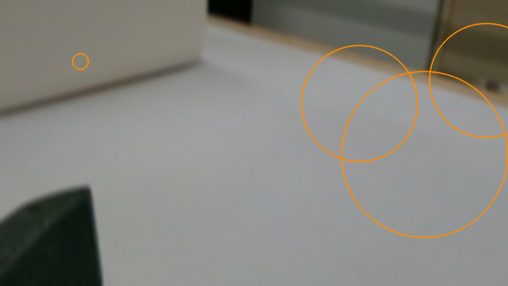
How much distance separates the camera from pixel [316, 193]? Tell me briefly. In camera coordinates, pixel [316, 193] has a depth of 0.288 metres.
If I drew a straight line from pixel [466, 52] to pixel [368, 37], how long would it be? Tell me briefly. Going straight from pixel [466, 52] to pixel [368, 37] covers 0.330 metres.
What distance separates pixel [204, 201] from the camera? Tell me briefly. From the lens, pixel [204, 201] is about 0.278 metres away.
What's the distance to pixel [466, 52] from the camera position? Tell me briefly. From where the picture was taken, pixel [466, 52] is about 1.467 metres away.
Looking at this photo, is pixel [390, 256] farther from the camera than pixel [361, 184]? Nope.
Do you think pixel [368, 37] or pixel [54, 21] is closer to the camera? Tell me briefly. Looking at pixel [368, 37] and pixel [54, 21], what sits nearer the lens is pixel [54, 21].
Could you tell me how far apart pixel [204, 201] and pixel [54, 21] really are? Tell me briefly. Taking depth into account, pixel [204, 201] and pixel [54, 21] are 0.195 metres apart.
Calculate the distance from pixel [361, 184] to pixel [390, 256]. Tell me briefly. The vector from pixel [361, 184] to pixel [390, 256] has a length of 0.069 metres.
